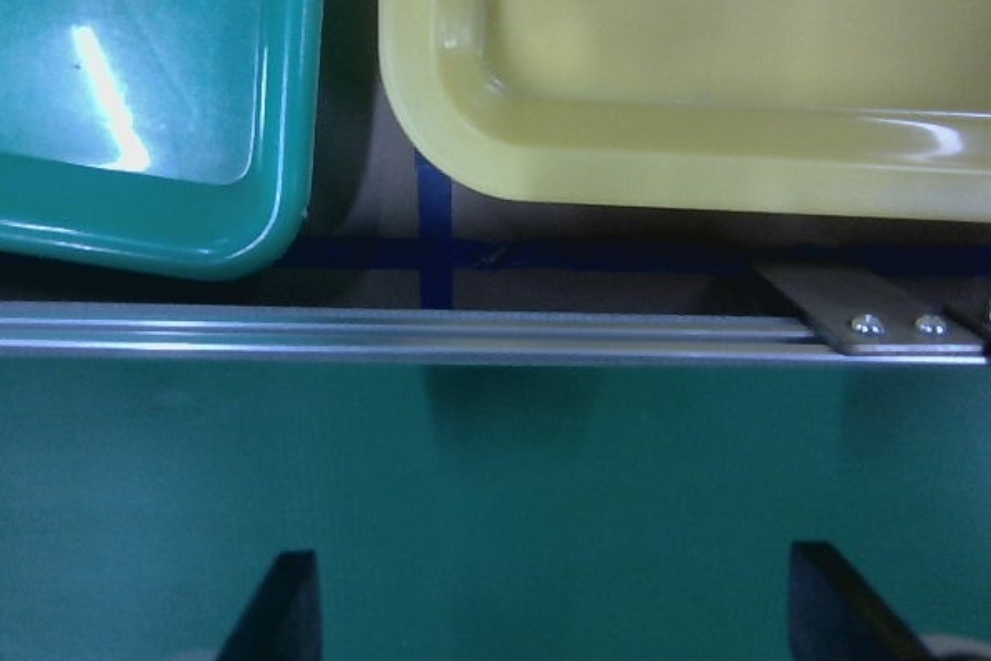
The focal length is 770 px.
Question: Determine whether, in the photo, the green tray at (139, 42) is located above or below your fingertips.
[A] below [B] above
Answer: [B]

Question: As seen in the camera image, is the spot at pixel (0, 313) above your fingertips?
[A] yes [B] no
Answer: [A]

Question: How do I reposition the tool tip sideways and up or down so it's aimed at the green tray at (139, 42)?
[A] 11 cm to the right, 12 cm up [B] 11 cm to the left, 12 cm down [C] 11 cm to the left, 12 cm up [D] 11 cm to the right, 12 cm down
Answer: [C]

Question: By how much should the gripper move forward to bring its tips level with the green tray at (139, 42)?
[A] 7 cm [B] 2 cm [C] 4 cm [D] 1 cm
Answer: [A]

